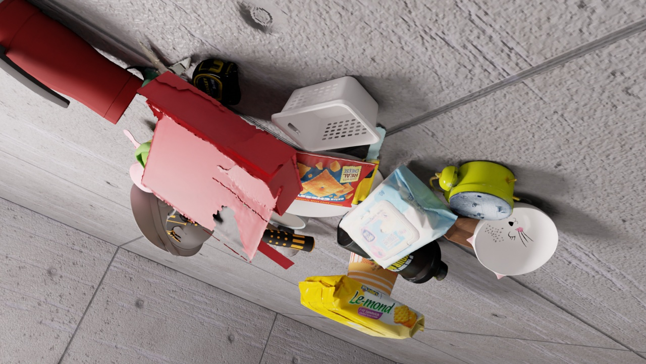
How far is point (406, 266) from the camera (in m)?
0.815
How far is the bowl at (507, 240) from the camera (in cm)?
68.2
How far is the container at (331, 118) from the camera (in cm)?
57.6
